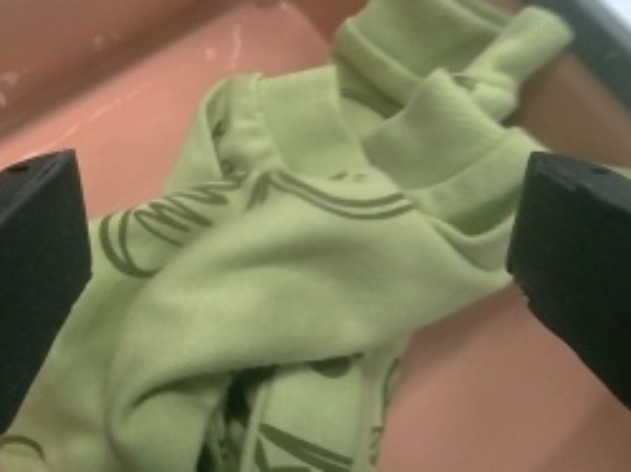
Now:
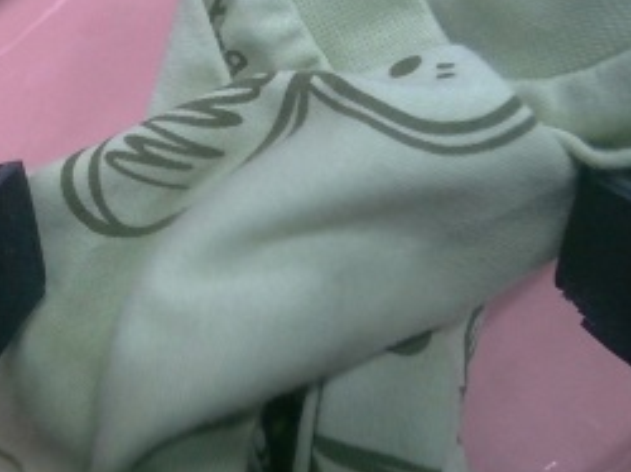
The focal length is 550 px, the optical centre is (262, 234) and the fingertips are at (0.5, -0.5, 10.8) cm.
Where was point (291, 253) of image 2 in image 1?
[246, 278]
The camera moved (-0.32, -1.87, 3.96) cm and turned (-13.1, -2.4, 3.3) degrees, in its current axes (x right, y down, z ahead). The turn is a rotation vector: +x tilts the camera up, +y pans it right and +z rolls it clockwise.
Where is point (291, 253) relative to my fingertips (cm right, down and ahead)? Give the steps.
Match in image 1: (246, 278)
Lens distortion: small
Corrected for the turn = (246, 278) rotated by (13.1, 2.4, -3.3) degrees = (268, 152)
Shift in y = 152 - 253 = -101 px
Pixels from centre = 152 - 234 = -82 px
Depth = (focal length * move down - pixels from centre * move ahead) / shift = (550 * (-1.87) - (-82) * 3.96) / (-101) = (-1028.5 - (-324.72)) / (-101) = -703.78 / (-101) = 7.0 cm
Right of the camera = (x - centre x) * depth / focal length = (291 - 262) * 7.0 / 550 = 0.4 cm
Down from the camera = (y - centre y) * depth / focal length = (253 - 234) * 7.0 / 550 = 0.2 cm
From the fingertips = (right, down, depth) - fingertips = (0.4, 0.2, 7.0) - (0.5, -0.5, 10.8) = (-0.1, 0.7, -3.8) cm
Is that point where the fingertips would close? maybe
